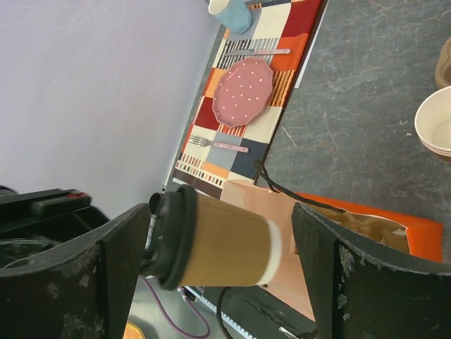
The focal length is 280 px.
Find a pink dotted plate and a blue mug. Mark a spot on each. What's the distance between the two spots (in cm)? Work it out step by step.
Pink dotted plate: at (243, 91), depth ≈ 73.6 cm
Blue mug: at (232, 13), depth ≈ 73.0 cm
Difference across the image ≈ 20.9 cm
Depth difference = 73.6 - 73.0 = 0.6 cm
Straight-line distance = √(difference across the image² + depth difference²) = √(20.9² + 0.6²) = 20.9 cm
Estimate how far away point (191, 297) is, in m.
0.703
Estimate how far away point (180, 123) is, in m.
0.951
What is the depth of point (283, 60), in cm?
68.2
